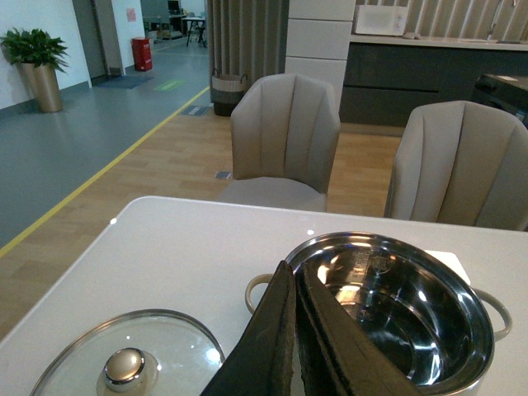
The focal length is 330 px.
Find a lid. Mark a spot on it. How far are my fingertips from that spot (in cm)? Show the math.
Where the fingertips would meet: at (292, 272), depth ≈ 10.2 cm
Lid: at (143, 352), depth ≈ 40.5 cm
Forward = object depth - fingertip depth = 40.5 - 10.2 = 30.3 cm
Right of the fingertips ≈ -15.7 cm
Down from the fingertips ≈ 16.4 cm
Distance = √(forward² + right² + down²) = √(30.3² + (-15.7)² + 16.4²) = 37.9 cm
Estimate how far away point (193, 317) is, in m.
0.523
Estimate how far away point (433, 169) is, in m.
1.115
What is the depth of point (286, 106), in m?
1.422
